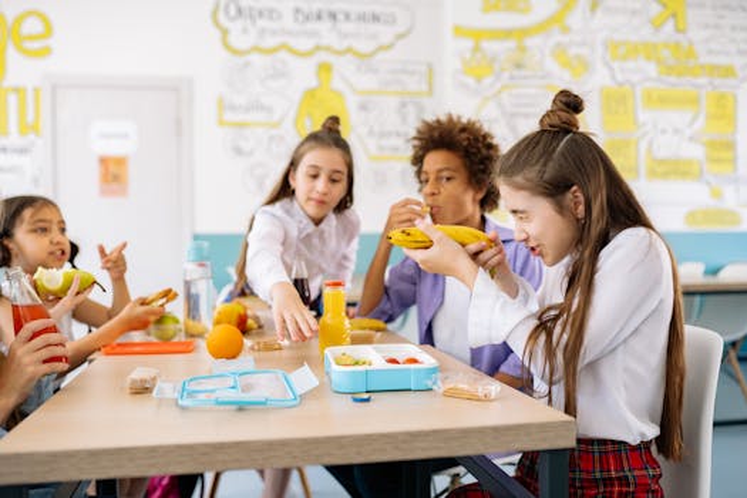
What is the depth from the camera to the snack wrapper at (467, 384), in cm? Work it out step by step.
Edges: (436, 383), (500, 390)
Real size across the line of sight ≈ 9.4 cm
Apparent size = √((500 − 436)² + (390 − 383)²) = 64 px
Focal length ≈ 710 px
Depth = focal length × real size / apparent size = 710 × 9.4 / 64 = 104.3 cm
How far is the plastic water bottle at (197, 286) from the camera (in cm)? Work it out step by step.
Edges: (203, 240), (205, 331)
Real size across the line of sight ≈ 22.6 cm
Apparent size = √((205 − 203)² + (331 − 240)²) = 91 px
Depth = focal length × real size / apparent size = 710 × 22.6 / 91 = 176.3 cm
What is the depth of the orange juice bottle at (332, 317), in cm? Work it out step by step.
Edges: (332, 280), (334, 346)
Real size across the line of sight ≈ 12.8 cm
Apparent size = √((334 − 332)² + (346 − 280)²) = 66 px
Depth = focal length × real size / apparent size = 710 × 12.8 / 66 = 137.7 cm
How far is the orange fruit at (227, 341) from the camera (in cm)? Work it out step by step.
Edges: (205, 341), (244, 341)
Real size across the line of sight ≈ 7.4 cm
Apparent size = 244 − 205 = 39 px
Depth = focal length × real size / apparent size = 710 × 7.4 / 39 = 134.7 cm
